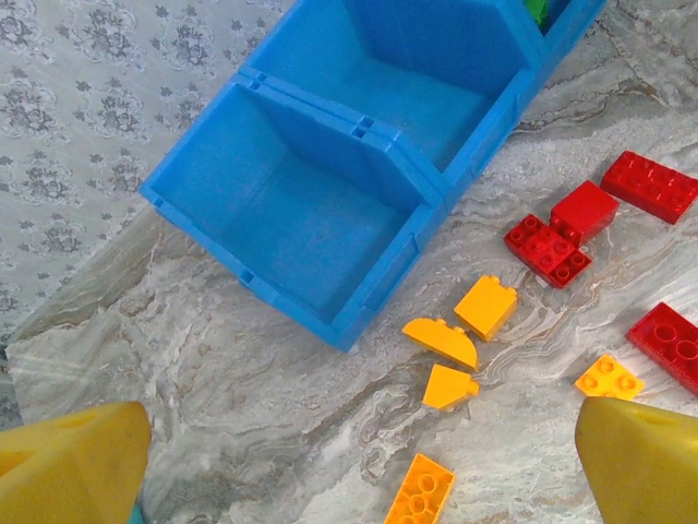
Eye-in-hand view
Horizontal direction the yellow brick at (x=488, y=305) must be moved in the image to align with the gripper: left.
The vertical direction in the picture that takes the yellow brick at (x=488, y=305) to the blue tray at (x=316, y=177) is up.
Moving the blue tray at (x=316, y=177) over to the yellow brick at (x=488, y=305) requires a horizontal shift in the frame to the right.
